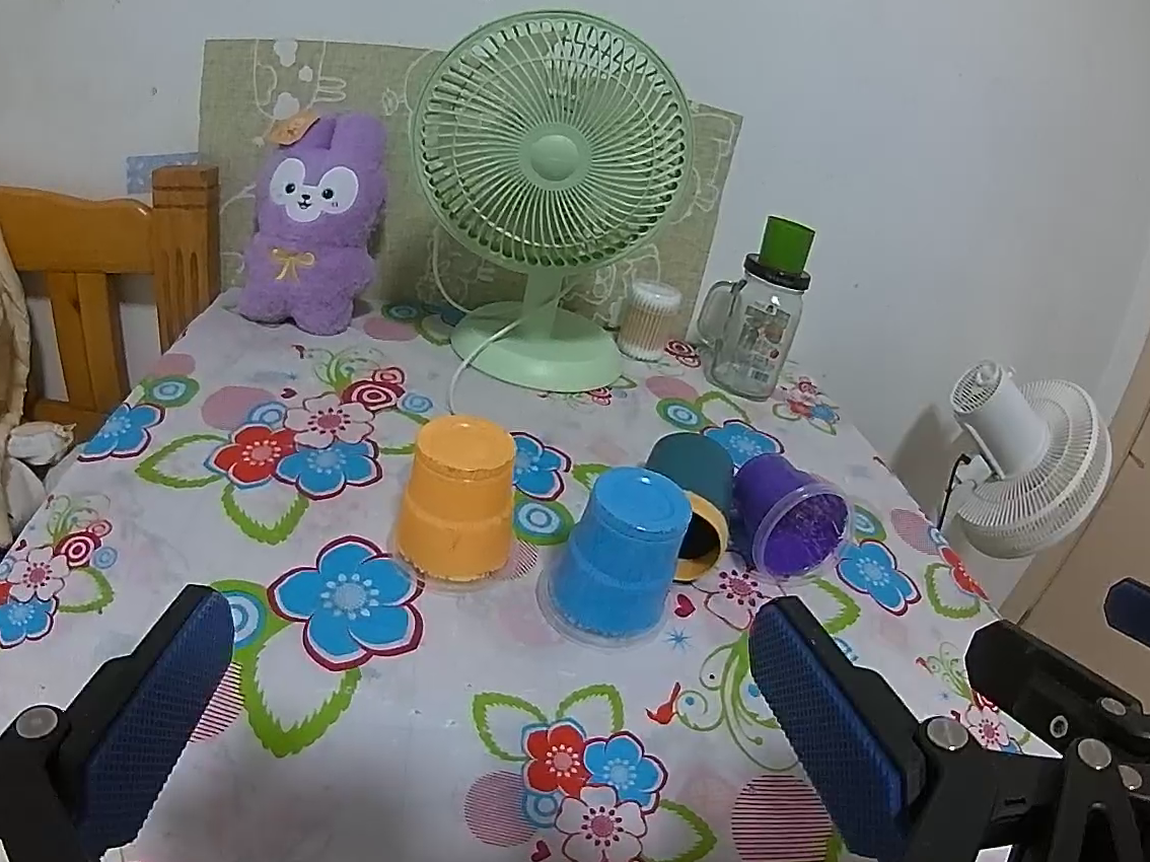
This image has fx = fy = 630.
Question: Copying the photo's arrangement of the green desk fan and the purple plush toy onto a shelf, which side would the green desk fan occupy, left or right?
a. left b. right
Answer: b.

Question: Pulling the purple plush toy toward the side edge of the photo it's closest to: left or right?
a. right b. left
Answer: b.

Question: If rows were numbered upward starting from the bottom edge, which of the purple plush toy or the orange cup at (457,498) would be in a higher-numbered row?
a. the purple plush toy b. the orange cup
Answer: a.

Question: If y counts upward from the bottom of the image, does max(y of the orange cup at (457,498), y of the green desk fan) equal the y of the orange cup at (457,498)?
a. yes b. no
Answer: b.

